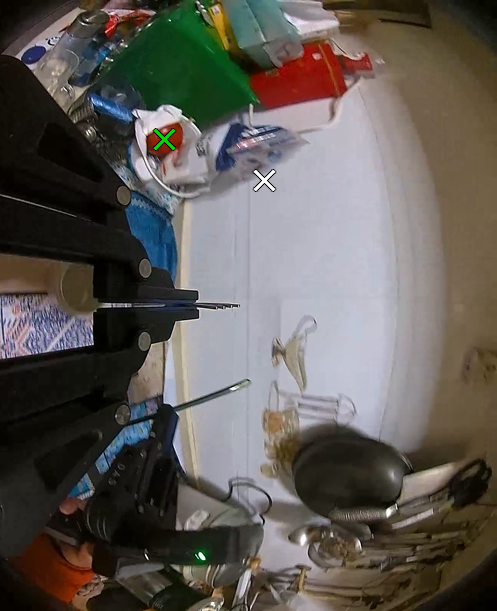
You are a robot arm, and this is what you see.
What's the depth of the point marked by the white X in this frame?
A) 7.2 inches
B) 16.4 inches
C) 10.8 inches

B

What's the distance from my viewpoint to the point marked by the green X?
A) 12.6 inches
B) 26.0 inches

A

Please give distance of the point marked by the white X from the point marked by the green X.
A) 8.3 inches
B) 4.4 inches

A

